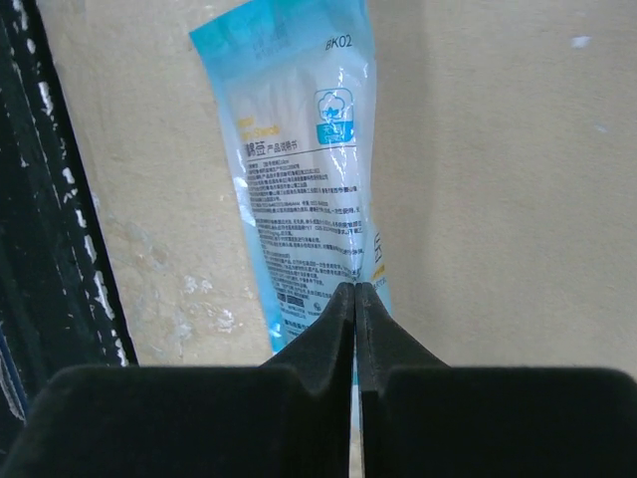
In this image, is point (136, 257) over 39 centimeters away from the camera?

No

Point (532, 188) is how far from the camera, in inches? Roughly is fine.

That's 7 inches.

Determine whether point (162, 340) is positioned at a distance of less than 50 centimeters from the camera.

Yes

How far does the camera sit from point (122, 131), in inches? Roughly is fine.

I'd estimate 8 inches.

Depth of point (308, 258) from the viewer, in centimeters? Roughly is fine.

I'd say 16 centimeters.

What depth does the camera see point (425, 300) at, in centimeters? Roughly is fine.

21 centimeters.

